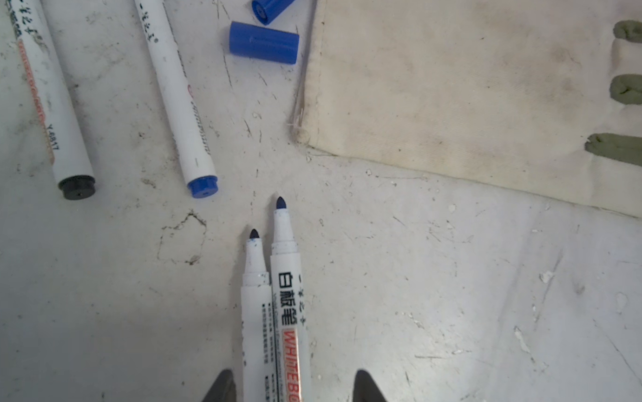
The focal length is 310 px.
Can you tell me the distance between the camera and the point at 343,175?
0.16 metres

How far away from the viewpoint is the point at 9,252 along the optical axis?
127 millimetres

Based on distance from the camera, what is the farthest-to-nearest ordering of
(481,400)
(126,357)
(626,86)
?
(626,86) > (481,400) > (126,357)

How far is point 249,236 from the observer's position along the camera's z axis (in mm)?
145

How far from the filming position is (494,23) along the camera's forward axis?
0.599 feet

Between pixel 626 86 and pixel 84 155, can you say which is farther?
pixel 626 86

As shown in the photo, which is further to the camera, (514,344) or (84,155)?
(514,344)

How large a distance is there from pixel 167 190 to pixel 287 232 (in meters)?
0.06

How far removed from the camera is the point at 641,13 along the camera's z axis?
19.9 centimetres

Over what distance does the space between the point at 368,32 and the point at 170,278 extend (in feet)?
0.50

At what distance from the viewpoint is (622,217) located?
181mm

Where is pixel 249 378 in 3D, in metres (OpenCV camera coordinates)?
(-0.030, 0.068, 0.125)

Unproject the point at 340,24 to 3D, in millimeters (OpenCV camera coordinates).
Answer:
(9, -87, 171)

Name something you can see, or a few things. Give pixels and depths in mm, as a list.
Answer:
- black-capped white marker pen [37, 80]: 130 mm
- blue-capped white marker pen [169, 76]: 142 mm
- white marble-patterned table [487, 322]: 156 mm

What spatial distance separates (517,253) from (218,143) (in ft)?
0.52

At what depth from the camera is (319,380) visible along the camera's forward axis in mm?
138

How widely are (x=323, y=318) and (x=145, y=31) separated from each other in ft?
0.50

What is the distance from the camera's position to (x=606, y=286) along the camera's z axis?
0.17 metres
